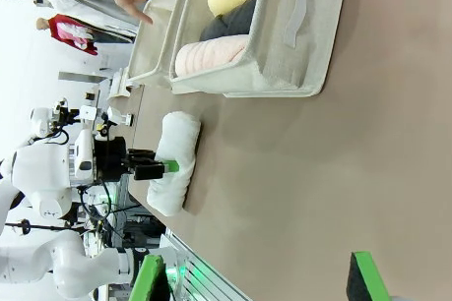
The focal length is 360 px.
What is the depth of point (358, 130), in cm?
39.8
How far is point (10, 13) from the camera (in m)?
3.69
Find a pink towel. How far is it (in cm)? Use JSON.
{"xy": [208, 54], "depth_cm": 50.2}
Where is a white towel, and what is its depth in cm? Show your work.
Location: (181, 128)
Opposite edges: (163, 214), (184, 112)
Size in the image = sqrt((184 - 163)^2 + (214 - 112)^2) = 104 px
Physical size ≈ 22.0 cm
Distance from the camera = focal length * physical size / size in the image = 360 * 22.0 / 104 = 76.2 cm
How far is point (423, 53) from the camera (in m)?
0.33
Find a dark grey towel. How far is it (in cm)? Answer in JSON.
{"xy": [234, 23], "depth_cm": 51.1}
